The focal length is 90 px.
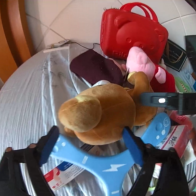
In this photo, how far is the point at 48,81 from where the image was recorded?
0.959 feet

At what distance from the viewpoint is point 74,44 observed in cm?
49.7

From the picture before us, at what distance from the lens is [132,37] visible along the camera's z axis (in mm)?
285

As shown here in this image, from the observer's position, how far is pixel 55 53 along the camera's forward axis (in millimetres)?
414

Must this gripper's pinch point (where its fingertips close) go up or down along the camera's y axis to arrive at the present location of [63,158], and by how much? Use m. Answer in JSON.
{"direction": "down", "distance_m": 0.071}

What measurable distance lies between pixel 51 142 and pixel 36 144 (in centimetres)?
1.8

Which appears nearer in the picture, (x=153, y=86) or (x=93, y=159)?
(x=93, y=159)

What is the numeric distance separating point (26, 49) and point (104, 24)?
49.3 cm

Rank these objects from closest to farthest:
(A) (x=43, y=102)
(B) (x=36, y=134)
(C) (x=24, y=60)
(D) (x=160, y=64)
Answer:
(B) (x=36, y=134), (A) (x=43, y=102), (D) (x=160, y=64), (C) (x=24, y=60)

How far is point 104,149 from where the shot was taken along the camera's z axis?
0.579ft

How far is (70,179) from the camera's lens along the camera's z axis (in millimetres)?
126

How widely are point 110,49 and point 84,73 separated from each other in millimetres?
177

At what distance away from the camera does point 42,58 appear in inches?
15.51

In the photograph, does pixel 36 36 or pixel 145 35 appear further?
pixel 36 36

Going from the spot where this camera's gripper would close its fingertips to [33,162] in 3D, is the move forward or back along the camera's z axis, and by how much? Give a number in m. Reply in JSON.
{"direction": "back", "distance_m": 0.087}

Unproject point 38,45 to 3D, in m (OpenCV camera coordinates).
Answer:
(-0.413, -0.383, 0.485)

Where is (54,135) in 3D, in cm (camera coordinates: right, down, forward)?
(-4.7, 4.1, 8.6)

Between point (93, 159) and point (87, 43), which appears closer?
point (93, 159)

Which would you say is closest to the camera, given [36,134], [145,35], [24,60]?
[36,134]

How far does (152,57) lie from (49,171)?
54.6 cm

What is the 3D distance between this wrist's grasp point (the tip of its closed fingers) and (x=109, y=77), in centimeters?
15.4

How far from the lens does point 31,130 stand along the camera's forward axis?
184mm

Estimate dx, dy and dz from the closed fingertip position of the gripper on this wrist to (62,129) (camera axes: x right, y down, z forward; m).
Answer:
(-0.071, 0.032, 0.066)

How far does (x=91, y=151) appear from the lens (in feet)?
0.556

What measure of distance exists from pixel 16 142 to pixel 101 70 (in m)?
0.313

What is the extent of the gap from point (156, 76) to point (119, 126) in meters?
0.207

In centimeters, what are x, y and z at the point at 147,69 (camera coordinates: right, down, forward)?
(14.5, -8.4, 23.1)
